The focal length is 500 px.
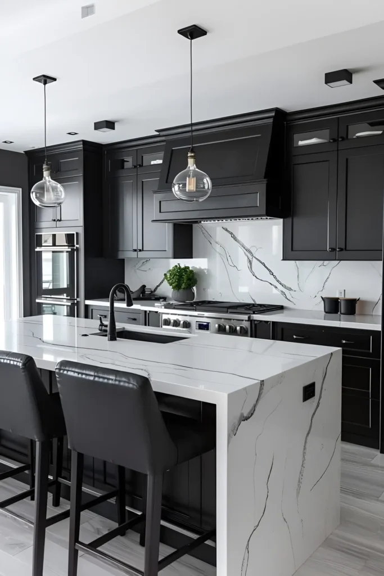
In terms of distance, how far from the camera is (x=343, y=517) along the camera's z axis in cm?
274

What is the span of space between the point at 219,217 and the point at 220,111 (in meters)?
0.90

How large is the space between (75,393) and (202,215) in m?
2.88

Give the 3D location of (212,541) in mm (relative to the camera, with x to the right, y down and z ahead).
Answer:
(92, 1147, 2271)

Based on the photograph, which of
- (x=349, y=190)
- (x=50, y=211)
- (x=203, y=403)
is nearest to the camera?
(x=203, y=403)

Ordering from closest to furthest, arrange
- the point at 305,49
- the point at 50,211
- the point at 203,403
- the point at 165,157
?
1. the point at 203,403
2. the point at 305,49
3. the point at 165,157
4. the point at 50,211

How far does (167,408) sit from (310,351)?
0.81 m

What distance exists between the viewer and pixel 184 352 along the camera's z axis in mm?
2604

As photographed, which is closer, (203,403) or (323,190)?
(203,403)

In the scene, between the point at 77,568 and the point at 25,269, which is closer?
the point at 77,568

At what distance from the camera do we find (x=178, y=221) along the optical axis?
193 inches

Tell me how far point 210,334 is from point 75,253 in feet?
9.29

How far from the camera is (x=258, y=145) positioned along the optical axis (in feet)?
13.9

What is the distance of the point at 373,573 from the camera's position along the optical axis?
225cm

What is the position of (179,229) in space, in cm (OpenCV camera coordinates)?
(-13, -61, 517)

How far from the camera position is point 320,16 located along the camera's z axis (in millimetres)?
2359

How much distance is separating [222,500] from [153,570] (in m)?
0.35

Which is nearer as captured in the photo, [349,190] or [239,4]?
[239,4]

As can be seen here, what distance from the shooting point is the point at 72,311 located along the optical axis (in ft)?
18.4

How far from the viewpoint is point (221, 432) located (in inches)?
73.3

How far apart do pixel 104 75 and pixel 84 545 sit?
2.69 metres

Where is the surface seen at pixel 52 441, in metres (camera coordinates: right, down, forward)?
(-0.81, 0.89, 2.92)

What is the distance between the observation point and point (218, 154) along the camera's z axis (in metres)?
4.52
